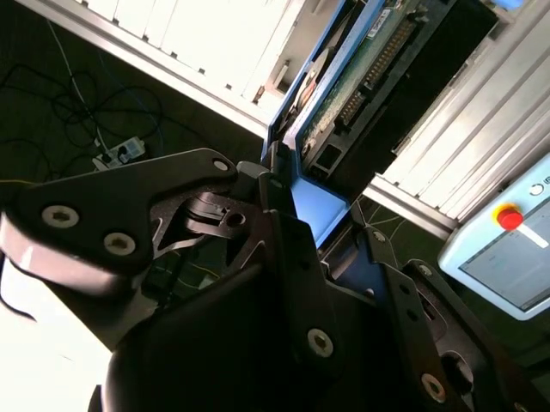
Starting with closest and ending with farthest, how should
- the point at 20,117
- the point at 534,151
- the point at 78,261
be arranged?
1. the point at 78,261
2. the point at 534,151
3. the point at 20,117

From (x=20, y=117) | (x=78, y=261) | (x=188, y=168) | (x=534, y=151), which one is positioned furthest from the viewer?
(x=20, y=117)

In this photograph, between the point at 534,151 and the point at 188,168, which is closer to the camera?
the point at 188,168

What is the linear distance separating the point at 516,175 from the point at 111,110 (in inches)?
51.97

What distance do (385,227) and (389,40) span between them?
1.52 metres

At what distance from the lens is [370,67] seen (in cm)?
11.4

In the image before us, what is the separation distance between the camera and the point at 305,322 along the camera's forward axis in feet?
0.23

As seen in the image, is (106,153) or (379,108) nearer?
(379,108)

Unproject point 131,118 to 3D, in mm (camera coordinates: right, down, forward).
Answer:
(-555, -335, 1322)

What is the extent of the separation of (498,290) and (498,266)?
2.08 inches

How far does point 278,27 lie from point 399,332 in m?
0.41

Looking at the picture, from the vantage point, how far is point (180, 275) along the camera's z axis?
1.66m

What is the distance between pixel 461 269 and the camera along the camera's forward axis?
0.53 metres

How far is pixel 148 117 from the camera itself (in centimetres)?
131.6

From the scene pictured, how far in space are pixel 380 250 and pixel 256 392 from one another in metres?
0.07

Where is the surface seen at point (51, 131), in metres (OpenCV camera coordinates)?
(-0.896, -0.293, 1.355)

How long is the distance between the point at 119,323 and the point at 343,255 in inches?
3.32

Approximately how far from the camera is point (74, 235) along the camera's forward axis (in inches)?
2.61

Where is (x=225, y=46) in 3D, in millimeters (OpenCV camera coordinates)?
(-61, -199, 426)

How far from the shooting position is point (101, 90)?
50.24 inches

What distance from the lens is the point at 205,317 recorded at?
0.225 ft

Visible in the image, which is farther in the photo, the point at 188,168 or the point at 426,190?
the point at 426,190

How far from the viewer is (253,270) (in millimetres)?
86
